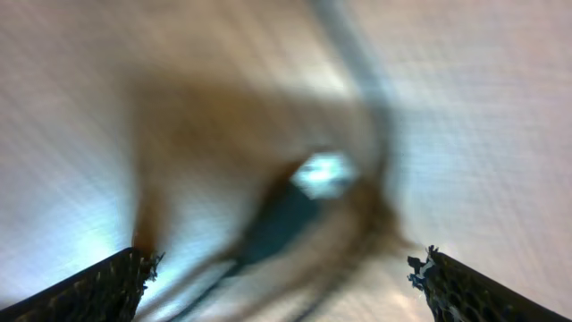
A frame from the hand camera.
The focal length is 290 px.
what depth is pixel (79, 299) at
Tell me briefly.
6.7 centimeters or so.
Is pixel (107, 306) nearer to the point the photo was taken from than pixel (483, 148)? Answer yes or no.
yes
Find the distance between pixel (356, 289) and the camera. Tell me briefly.
11.5 centimeters.
How far are pixel (433, 203) and pixel (483, 148) from each other? Tell me briefly.
Just about 2.6 centimeters.
Between pixel (79, 299) and pixel (164, 211), how far is it? Tell me briefly.
Somewhere around 3.3 centimeters.
How far does the camera sit from pixel (433, 203)? Tell me briefly.
10.7 centimeters from the camera.
How far off is pixel (356, 289) from pixel (107, 306)? Answer in a sentence.
They're about 8.5 centimeters apart.
